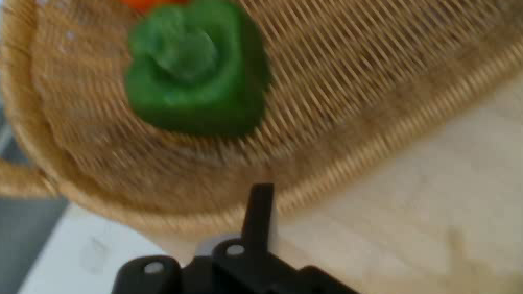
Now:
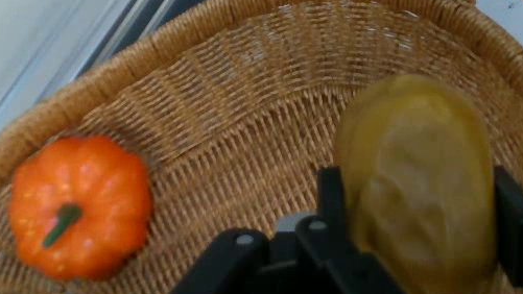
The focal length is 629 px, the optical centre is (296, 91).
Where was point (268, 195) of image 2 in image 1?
out of view
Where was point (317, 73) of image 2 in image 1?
out of view
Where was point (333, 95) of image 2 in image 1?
out of view
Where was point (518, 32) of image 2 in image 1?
out of view
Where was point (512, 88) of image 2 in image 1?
out of view
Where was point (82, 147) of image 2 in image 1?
out of view
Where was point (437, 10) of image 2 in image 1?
out of view
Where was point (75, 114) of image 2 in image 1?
out of view
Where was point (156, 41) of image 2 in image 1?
out of view
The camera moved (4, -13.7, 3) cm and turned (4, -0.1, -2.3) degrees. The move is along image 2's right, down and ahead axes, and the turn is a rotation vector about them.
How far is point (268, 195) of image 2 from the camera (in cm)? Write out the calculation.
Same point in image 1: out of view, so can't triangulate
Estimated depth: about 39.0 cm
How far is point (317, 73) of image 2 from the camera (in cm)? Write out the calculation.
Same point in image 1: out of view, so can't triangulate
Estimated depth: about 40.9 cm
